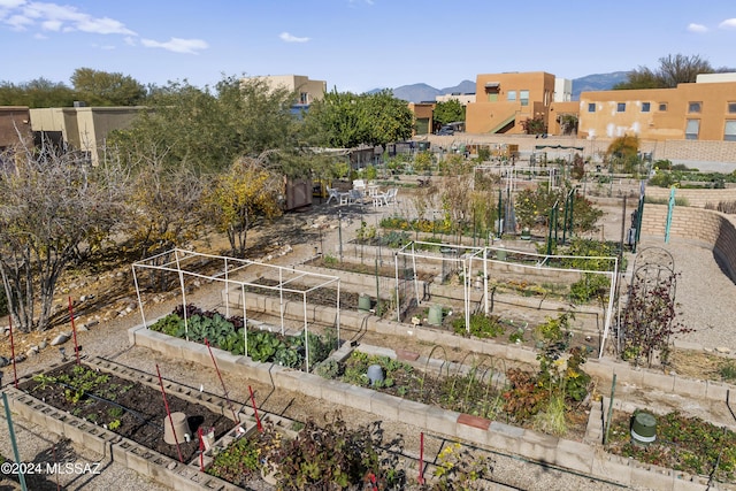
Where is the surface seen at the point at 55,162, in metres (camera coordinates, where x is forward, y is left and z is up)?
(11.22, 6.70, 1.78)

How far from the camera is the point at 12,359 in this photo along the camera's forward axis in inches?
399

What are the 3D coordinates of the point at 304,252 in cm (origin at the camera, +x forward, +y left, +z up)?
(1670, 204, -22)

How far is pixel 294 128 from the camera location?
19.1 m

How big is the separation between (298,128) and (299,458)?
1522 cm

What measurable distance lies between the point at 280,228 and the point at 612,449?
1497 centimetres

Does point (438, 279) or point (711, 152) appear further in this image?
point (711, 152)

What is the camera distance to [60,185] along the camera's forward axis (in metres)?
10.9

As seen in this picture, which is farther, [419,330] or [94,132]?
[94,132]

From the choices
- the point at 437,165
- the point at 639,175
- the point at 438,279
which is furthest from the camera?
the point at 437,165

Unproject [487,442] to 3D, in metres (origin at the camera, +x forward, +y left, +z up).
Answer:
(7.23, -1.65, -2.72)

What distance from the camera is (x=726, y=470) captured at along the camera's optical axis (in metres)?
6.45

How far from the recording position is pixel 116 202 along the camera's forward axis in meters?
11.3

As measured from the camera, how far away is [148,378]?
9.08 m

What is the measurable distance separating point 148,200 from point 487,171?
18.2 metres

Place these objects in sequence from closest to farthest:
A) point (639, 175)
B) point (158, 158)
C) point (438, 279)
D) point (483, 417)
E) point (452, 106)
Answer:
point (483, 417), point (438, 279), point (158, 158), point (639, 175), point (452, 106)

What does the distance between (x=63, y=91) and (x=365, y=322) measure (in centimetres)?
5821

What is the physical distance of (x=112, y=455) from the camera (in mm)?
7203

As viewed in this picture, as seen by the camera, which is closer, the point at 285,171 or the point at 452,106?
the point at 285,171

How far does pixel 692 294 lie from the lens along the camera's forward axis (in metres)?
12.6

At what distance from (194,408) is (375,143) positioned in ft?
104

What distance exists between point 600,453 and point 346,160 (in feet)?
85.2

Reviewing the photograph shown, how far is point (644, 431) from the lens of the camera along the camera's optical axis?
22.4ft
